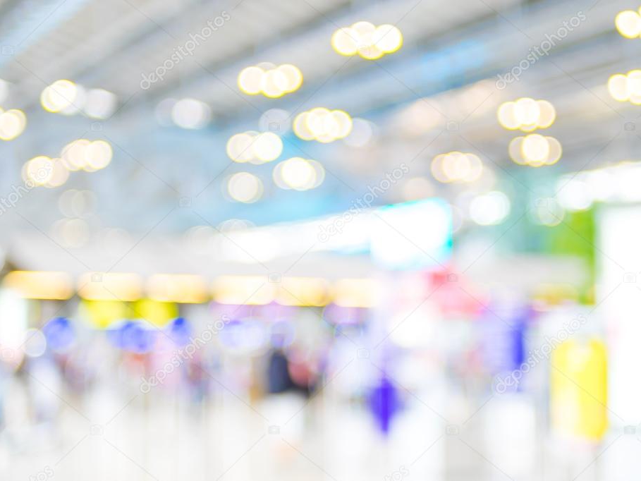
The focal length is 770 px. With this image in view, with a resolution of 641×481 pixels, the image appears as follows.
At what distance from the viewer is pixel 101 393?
11.6 m

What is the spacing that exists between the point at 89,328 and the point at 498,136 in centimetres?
985

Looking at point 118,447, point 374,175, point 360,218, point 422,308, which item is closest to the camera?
point 422,308

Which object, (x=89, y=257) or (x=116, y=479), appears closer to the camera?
(x=116, y=479)

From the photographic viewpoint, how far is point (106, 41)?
10.5 m

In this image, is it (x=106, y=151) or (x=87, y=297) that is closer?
(x=87, y=297)

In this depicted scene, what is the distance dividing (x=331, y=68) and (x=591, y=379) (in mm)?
7245

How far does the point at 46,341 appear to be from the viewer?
9.69m

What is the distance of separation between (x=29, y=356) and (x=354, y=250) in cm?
713

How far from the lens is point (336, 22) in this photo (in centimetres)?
947

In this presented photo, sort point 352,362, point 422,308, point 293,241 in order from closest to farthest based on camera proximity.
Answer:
point 422,308, point 352,362, point 293,241

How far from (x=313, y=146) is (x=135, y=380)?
6405 mm

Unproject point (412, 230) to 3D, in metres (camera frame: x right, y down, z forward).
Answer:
(0.83, -0.09, 6.89)

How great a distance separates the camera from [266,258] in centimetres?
1383

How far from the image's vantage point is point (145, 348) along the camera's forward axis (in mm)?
11345

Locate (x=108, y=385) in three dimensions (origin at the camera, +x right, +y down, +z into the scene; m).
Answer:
(-3.04, 2.08, 11.06)

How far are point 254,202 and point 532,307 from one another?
18.3m

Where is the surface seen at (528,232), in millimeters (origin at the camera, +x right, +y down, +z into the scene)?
(4002, -156, 14740)

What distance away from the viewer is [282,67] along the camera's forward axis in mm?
7846

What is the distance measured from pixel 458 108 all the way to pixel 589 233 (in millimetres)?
5422

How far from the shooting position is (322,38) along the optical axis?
9984mm

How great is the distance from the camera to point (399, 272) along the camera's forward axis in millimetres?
6137

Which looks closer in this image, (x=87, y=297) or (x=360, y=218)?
(x=87, y=297)
